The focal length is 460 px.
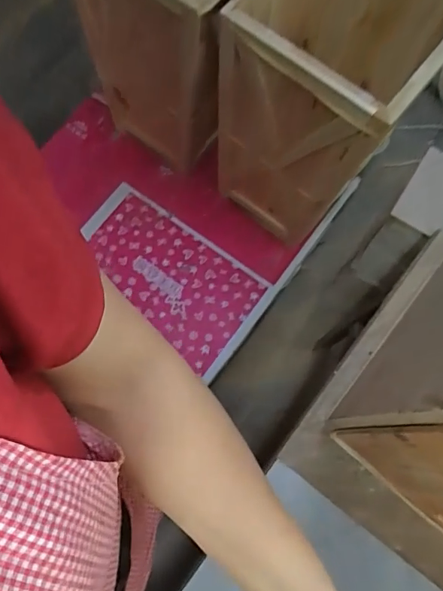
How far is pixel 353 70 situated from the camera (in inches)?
31.32

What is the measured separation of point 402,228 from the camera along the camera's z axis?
976 millimetres

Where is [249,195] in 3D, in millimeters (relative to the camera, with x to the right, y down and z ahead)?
(53, -200, 949)

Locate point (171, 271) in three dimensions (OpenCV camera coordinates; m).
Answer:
(-0.105, -0.049, 0.955)

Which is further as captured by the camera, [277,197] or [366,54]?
[277,197]

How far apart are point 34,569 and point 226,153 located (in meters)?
0.83

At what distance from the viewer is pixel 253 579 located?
306 mm

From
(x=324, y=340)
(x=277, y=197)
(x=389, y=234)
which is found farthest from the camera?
(x=324, y=340)

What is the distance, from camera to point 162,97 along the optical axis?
2.735ft

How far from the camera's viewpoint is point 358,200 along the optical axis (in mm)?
1612

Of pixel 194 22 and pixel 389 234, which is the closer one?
pixel 194 22

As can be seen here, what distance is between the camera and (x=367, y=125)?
1.975ft

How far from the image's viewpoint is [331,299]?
134.4 centimetres

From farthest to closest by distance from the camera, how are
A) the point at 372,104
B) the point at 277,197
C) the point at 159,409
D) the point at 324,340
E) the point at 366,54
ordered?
the point at 324,340, the point at 277,197, the point at 366,54, the point at 372,104, the point at 159,409

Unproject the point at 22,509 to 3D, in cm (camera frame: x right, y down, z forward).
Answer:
(-6.7, 7.2, 14.7)

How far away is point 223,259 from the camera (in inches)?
38.75

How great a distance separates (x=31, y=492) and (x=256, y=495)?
7.42 inches

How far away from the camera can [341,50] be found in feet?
2.70

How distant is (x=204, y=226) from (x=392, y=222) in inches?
15.96

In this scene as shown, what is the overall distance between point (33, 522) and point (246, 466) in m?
0.18

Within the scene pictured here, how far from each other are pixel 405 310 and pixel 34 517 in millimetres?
634

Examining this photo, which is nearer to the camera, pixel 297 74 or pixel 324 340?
pixel 297 74

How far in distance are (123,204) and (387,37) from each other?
56.5 centimetres
